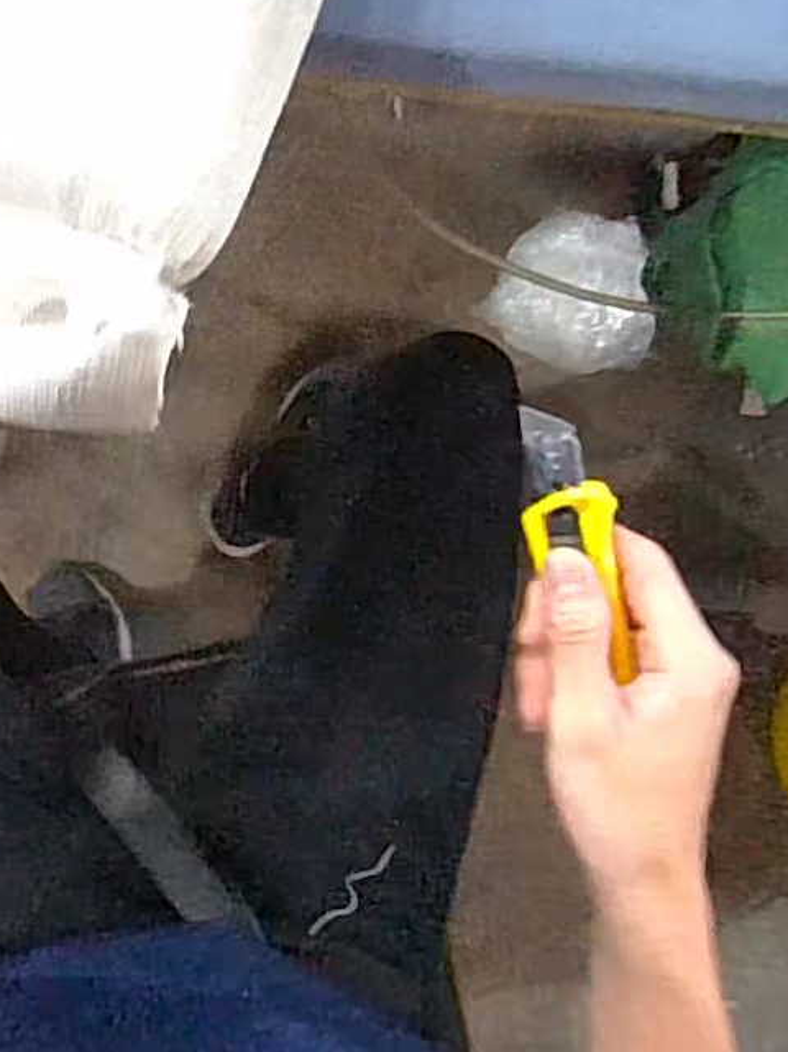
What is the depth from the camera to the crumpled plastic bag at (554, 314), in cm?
103.9
